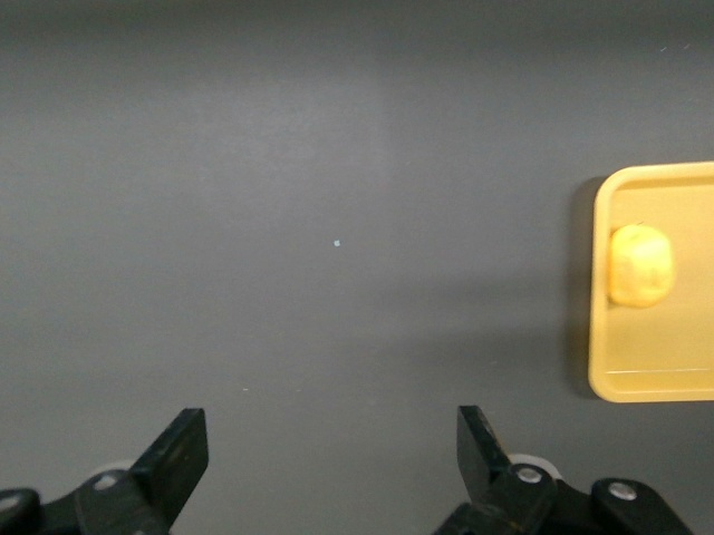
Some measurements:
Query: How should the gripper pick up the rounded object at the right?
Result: It should close gently around the object's sides and lift it straight up, clear of the raised rim beside it.
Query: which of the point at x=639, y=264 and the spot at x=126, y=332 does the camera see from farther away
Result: spot at x=126, y=332
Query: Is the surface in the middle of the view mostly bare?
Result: Yes, it is mostly bare apart from a few tiny specks.
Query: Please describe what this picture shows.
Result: The picture shows a plain grey surface with a yellow tray holding a rounded yellow object at the right, and black gripper parts along the bottom edge.
